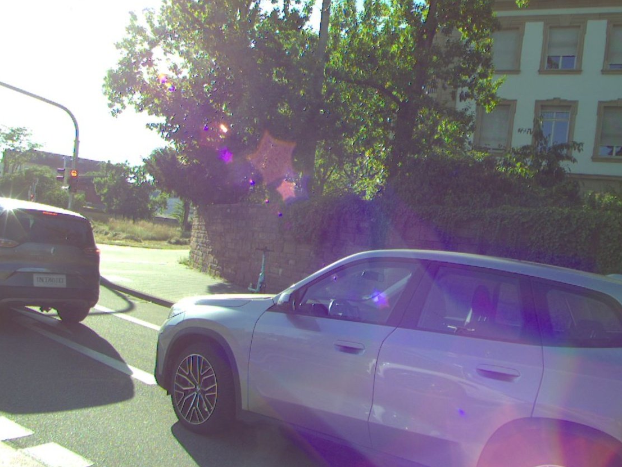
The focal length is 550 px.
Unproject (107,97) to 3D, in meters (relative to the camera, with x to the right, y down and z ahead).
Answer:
(-5.58, -3.58, 15.28)

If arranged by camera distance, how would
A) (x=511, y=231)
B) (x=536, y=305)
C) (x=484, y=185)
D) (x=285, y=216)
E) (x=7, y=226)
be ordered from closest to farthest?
(x=536, y=305) < (x=7, y=226) < (x=511, y=231) < (x=484, y=185) < (x=285, y=216)

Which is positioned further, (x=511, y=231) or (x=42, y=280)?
(x=511, y=231)

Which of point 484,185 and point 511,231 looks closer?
point 511,231

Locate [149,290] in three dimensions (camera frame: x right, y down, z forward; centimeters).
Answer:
(-394, 133, 1349)

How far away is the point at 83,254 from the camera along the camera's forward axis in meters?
7.58

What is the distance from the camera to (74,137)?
20196 mm

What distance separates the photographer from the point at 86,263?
25.1 feet

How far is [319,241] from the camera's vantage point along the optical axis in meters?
13.3

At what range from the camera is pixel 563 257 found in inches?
370

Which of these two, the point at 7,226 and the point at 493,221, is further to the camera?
the point at 493,221

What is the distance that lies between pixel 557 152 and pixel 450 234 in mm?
3495

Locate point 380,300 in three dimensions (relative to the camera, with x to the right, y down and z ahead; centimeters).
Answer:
(66, 62, 532)

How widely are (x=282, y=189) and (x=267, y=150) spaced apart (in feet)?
4.09

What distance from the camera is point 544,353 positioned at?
2.99 metres

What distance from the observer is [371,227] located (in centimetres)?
1217

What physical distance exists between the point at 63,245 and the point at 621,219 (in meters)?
8.49

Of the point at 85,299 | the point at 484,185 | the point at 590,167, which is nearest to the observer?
the point at 85,299

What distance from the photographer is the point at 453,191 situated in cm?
1152

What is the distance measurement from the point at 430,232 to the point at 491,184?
167cm

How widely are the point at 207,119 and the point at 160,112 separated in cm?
158

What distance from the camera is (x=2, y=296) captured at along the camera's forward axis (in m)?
6.79

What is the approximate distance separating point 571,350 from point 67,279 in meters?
6.54
